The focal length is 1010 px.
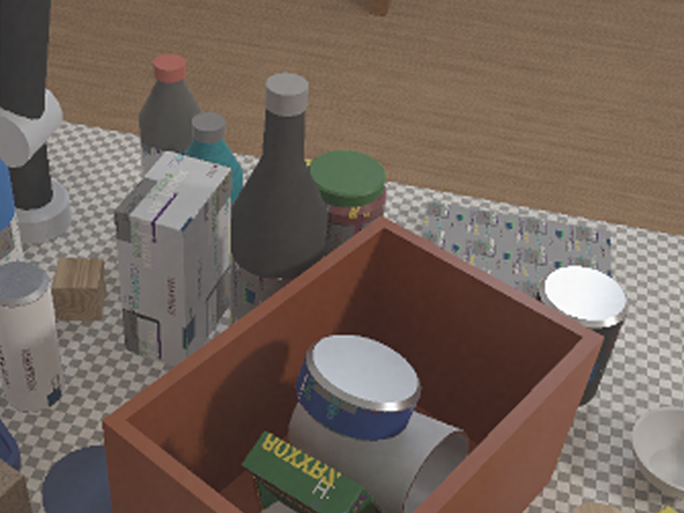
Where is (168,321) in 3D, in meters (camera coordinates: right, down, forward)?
(-0.153, 0.057, 0.873)

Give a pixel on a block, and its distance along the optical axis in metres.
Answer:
(78,289), 0.915 metres

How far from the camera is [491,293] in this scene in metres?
0.78

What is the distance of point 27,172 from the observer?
3.209 ft

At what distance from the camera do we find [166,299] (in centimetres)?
85.6

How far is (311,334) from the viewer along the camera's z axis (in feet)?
2.63

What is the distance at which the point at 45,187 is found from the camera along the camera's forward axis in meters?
1.00

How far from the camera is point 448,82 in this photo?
8.479 ft

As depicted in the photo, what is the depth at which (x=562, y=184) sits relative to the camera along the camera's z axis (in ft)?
7.50

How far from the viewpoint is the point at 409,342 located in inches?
33.96

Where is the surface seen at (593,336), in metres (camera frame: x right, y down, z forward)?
(0.178, 0.058, 0.740)
